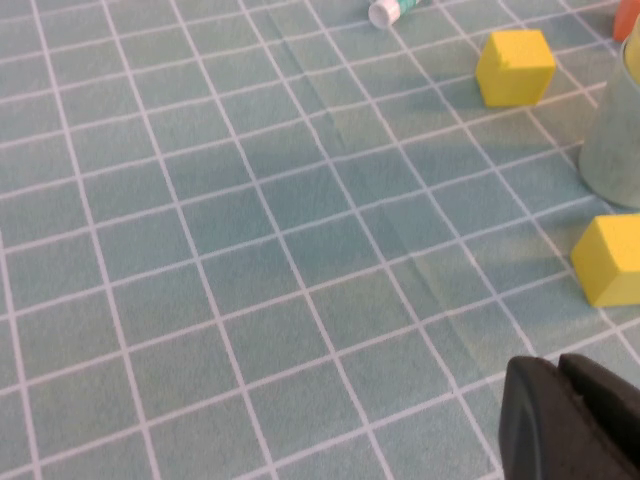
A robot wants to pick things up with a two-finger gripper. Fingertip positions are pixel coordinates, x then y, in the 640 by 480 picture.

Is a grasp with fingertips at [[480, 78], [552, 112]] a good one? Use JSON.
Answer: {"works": false, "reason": "finger_hits_object"}

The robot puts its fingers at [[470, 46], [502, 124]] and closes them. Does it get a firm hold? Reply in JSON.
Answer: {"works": true}

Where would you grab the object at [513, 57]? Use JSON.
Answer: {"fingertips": [[472, 98], [556, 91]]}

